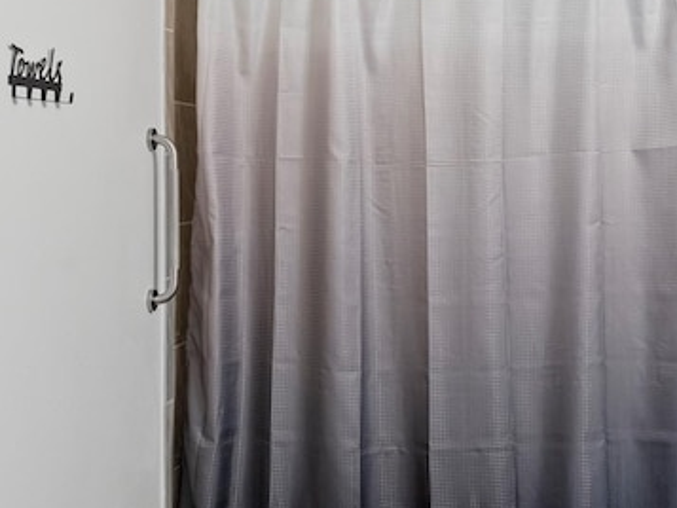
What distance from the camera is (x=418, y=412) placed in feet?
9.72

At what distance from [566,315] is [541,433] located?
31 centimetres

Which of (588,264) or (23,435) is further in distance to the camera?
(588,264)

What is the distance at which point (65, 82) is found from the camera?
243cm

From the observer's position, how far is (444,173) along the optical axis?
288 cm

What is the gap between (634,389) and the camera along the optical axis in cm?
282

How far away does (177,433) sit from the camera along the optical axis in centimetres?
309

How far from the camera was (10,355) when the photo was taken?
87.5 inches

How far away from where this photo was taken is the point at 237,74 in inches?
118

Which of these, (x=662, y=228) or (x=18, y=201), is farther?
(x=662, y=228)

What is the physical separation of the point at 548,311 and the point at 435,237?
0.34m

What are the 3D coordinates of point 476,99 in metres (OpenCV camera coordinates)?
(0.34, -0.38, 2.85)

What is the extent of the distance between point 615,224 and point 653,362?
1.16 feet

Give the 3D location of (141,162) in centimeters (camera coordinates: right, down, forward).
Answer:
(-47, -22, 282)

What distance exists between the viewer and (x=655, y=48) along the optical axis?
277 centimetres

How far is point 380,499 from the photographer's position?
2.96 m

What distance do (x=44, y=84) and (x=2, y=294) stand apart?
0.43 m

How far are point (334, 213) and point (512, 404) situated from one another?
2.15ft

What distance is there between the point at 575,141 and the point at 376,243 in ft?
1.83

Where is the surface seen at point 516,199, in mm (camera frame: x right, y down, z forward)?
(442, -134, 2858)

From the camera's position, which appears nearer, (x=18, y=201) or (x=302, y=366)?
(x=18, y=201)
